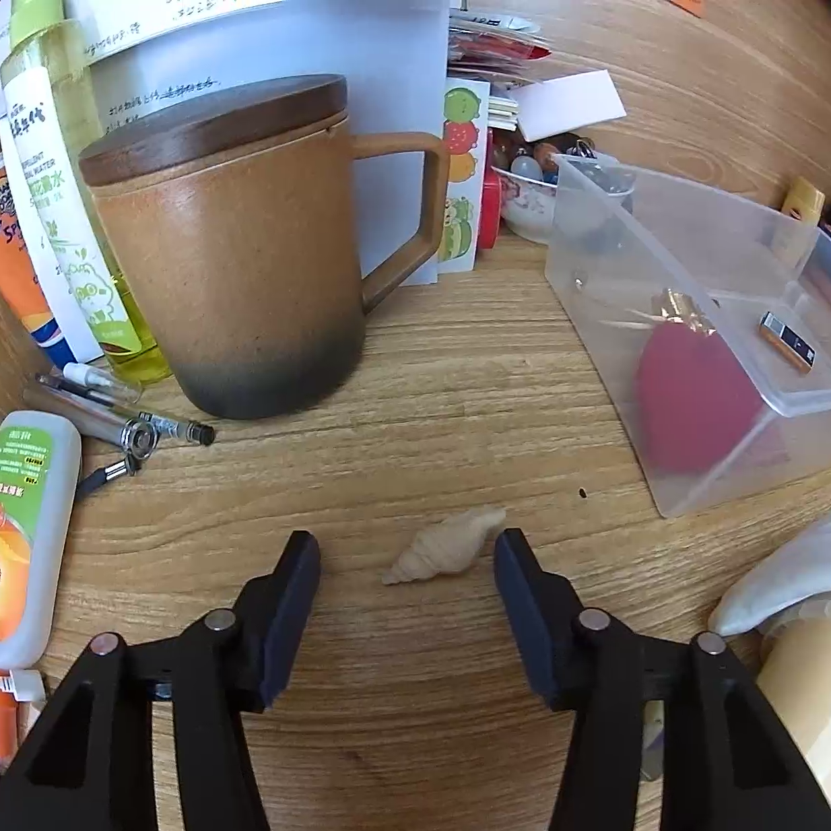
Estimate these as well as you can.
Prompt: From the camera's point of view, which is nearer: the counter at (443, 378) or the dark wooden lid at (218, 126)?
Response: The dark wooden lid

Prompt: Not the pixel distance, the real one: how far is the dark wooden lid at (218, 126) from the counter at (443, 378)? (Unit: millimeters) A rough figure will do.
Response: 125 mm

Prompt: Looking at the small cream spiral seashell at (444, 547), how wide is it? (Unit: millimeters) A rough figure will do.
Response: 18 mm

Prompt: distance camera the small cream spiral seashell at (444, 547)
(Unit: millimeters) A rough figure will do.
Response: 124 mm

